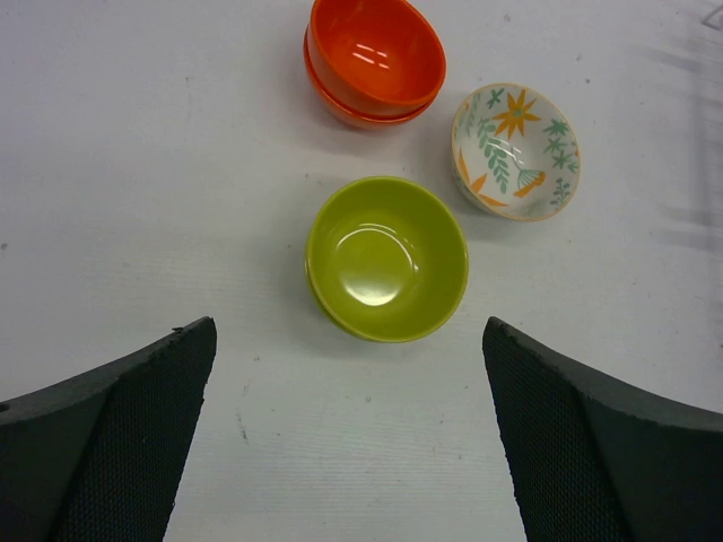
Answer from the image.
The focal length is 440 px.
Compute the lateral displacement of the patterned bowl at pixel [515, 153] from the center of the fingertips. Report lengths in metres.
Looks like 0.147 metres to the right.
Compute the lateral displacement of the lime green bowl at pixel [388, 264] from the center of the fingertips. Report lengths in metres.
Looks like 0.024 metres to the right.
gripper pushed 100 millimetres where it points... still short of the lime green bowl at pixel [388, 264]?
Yes.
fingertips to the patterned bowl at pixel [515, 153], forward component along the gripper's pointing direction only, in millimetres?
It's 276 millimetres.
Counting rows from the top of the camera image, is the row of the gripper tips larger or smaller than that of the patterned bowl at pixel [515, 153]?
The row number is larger for the gripper tips.
